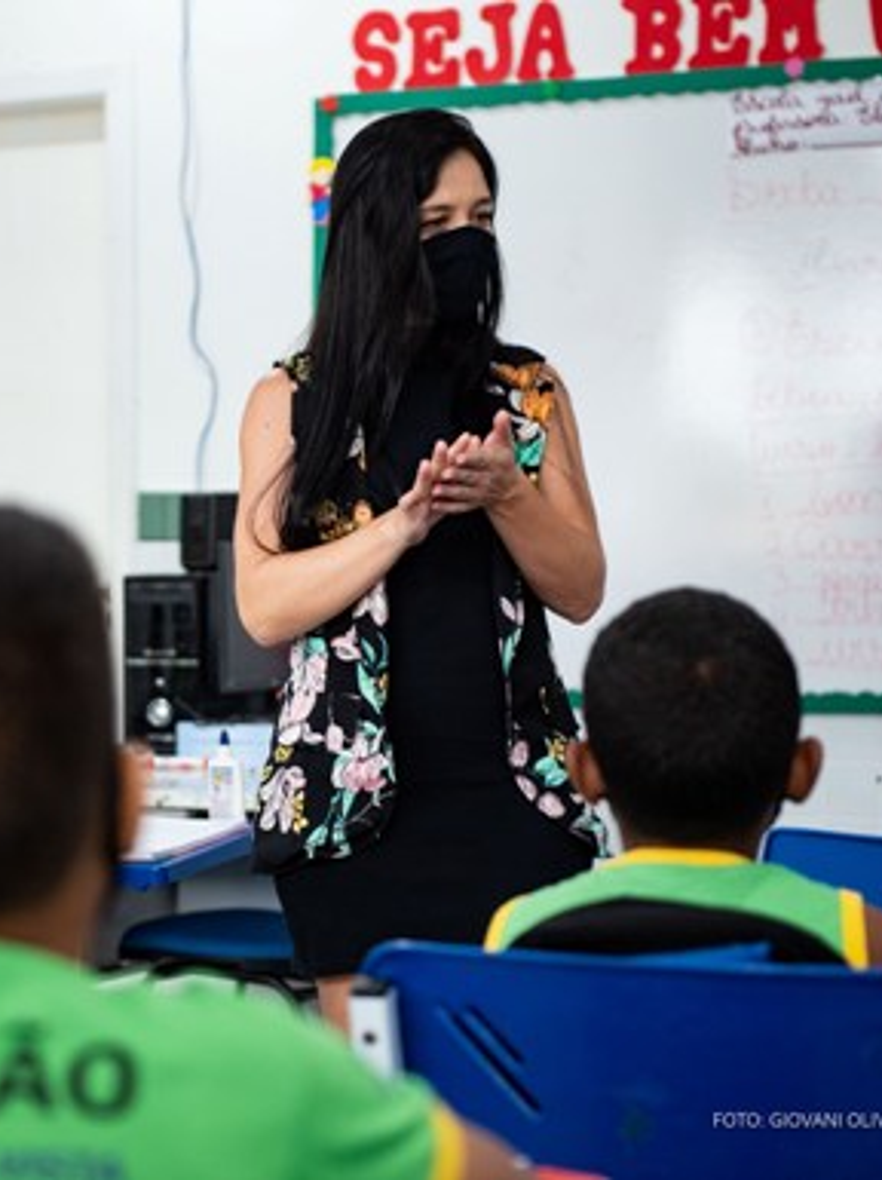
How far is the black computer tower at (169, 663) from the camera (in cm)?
450.0
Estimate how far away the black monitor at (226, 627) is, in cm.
446.1
